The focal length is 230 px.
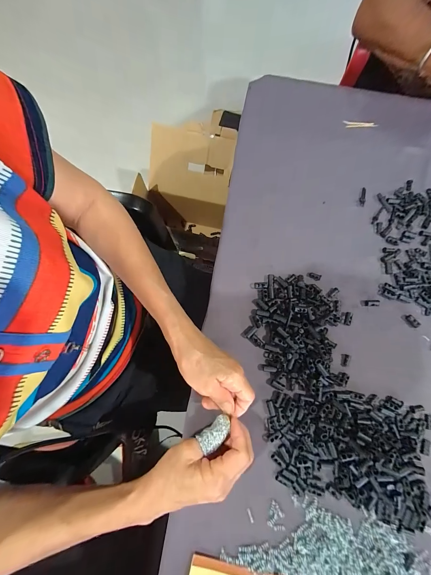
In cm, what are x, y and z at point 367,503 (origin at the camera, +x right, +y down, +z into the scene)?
(18.3, 26.0, 28.2)

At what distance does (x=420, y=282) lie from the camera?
0.348 m

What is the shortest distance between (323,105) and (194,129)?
1.354 ft

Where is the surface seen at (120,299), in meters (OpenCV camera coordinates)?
(-0.134, 0.018, 0.332)

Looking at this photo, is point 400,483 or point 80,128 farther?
point 80,128

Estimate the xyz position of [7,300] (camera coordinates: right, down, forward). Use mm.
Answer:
(-151, 9, 170)

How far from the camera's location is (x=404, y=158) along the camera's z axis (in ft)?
1.417

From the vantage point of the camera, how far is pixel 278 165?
0.508 metres

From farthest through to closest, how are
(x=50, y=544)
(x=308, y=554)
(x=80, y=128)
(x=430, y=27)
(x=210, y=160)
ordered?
(x=80, y=128) > (x=210, y=160) > (x=430, y=27) > (x=308, y=554) > (x=50, y=544)

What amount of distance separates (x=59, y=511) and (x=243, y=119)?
2.163 ft

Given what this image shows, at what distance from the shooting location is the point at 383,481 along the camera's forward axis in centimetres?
28.0

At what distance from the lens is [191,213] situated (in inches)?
32.95

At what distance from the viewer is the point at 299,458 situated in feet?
0.947

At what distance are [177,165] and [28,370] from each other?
727mm

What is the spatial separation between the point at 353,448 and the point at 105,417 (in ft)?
1.240

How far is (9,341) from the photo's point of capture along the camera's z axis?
186 millimetres

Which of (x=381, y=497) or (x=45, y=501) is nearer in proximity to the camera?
(x=45, y=501)

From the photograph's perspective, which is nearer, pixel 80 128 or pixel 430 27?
pixel 430 27

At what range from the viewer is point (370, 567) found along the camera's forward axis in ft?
0.886

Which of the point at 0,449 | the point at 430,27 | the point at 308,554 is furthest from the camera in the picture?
the point at 430,27

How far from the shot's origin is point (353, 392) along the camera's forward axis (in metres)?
0.313

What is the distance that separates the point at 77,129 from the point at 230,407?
1.112 m

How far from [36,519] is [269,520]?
25.7 centimetres
